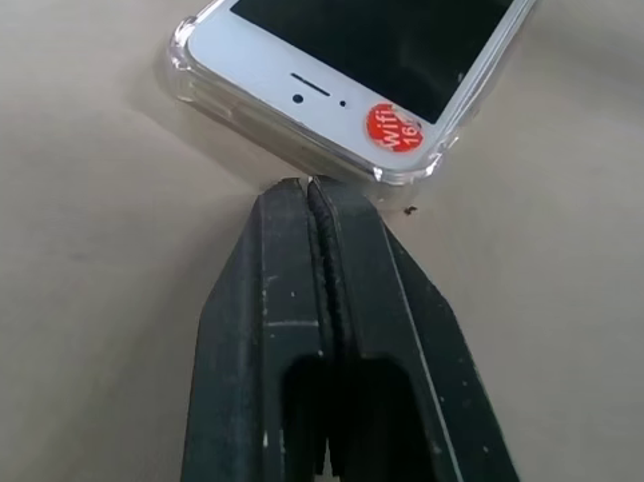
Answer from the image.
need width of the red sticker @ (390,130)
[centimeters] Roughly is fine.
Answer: My estimate is 1 cm.
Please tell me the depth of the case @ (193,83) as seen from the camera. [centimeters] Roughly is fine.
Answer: I'd say 11 cm.
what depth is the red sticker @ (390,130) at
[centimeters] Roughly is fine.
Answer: About 10 cm from the camera.
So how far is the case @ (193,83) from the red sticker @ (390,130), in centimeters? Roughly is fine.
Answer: Close to 4 cm.
